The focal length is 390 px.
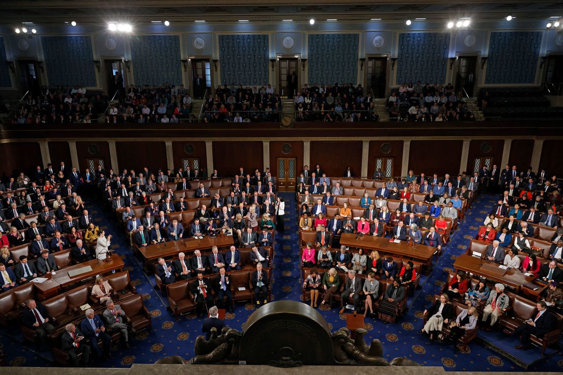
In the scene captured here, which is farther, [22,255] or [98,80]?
[98,80]

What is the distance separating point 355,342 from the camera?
7.59 feet

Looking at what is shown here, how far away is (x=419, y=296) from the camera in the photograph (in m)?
9.17

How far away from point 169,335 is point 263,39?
1600cm

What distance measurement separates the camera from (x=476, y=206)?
48.3 feet

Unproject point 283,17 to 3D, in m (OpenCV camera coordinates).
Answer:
(0.10, -8.26, 18.80)

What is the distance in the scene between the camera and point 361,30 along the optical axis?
1948cm

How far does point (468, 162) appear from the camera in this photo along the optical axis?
17375mm

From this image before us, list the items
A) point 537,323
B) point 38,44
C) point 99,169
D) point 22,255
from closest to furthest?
1. point 537,323
2. point 22,255
3. point 99,169
4. point 38,44

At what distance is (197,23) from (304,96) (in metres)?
6.71

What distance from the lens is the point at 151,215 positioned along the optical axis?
1195 cm

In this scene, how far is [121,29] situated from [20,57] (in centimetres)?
759

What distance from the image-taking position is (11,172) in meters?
16.9

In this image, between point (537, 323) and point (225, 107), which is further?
point (225, 107)

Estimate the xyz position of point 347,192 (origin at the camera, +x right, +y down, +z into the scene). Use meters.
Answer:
(2.44, 0.18, 14.26)

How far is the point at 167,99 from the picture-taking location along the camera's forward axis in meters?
18.8

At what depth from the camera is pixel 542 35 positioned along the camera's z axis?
63.4ft

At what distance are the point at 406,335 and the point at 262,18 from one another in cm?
1627

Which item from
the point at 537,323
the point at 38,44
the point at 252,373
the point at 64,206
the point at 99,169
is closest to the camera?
the point at 252,373

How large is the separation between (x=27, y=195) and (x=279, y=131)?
9.74 meters

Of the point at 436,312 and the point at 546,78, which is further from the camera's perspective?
the point at 546,78

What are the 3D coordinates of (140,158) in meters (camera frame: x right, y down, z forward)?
(-6.47, -1.33, 17.70)

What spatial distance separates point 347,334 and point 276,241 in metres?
10.0
